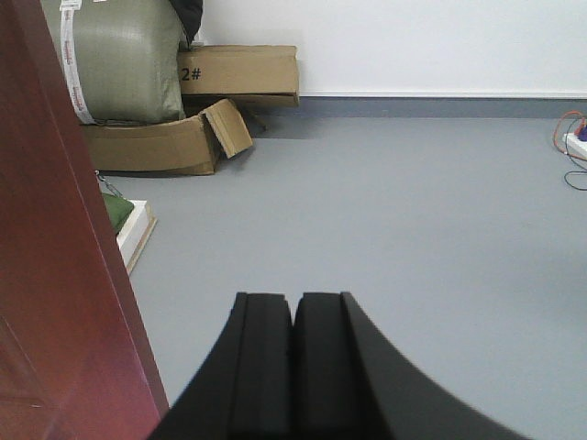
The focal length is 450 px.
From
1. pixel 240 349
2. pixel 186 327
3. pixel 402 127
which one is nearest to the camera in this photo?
pixel 240 349

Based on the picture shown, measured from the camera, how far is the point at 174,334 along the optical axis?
49.19 inches

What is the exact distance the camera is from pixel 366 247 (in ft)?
4.981

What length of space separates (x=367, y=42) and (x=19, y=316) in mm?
1955

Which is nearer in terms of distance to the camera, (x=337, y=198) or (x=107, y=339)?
(x=107, y=339)

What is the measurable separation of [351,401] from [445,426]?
0.067ft

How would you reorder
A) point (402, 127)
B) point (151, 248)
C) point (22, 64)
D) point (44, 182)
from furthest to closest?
point (402, 127) > point (151, 248) > point (44, 182) > point (22, 64)

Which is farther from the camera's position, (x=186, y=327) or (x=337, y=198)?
(x=337, y=198)

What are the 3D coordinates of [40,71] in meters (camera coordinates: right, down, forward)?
(-0.232, -0.123, 0.422)

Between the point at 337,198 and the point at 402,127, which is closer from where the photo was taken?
the point at 337,198

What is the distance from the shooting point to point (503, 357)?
1166 mm

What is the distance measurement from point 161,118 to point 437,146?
1.201 meters

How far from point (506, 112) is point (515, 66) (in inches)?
8.93

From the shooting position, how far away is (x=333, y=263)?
1.457 m

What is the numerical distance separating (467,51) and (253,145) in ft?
3.516

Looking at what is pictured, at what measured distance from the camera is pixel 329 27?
2067 millimetres

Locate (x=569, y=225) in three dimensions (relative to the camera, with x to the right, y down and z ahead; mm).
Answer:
(960, 72, 1588)

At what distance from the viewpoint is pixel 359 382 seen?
86 mm

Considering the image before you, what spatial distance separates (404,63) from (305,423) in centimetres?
225.1

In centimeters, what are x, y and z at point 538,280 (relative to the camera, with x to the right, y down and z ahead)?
(74.5, 22.7, 138.3)

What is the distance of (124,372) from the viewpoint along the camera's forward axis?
66.1 cm

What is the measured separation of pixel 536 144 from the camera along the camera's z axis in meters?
2.054

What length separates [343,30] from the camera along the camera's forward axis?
6.805 ft
